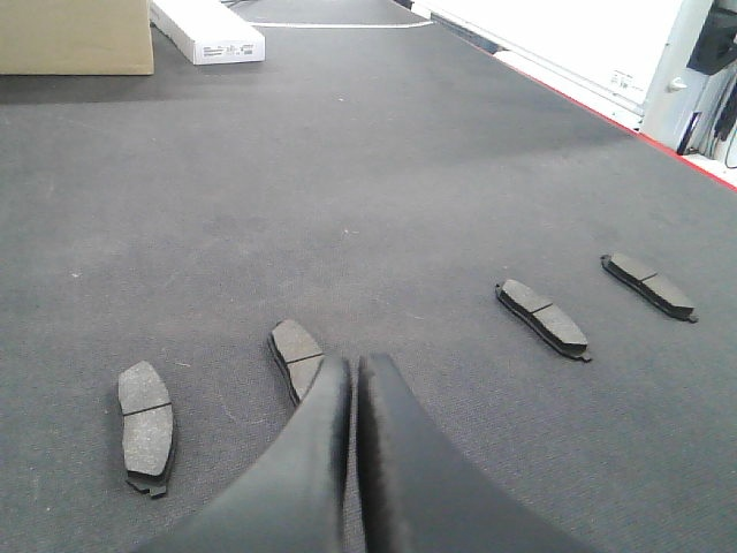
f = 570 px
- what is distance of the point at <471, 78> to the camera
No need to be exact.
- ~117 cm.
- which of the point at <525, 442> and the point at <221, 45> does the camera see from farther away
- The point at <221, 45>.
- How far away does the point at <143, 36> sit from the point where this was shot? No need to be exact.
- ~94 cm.
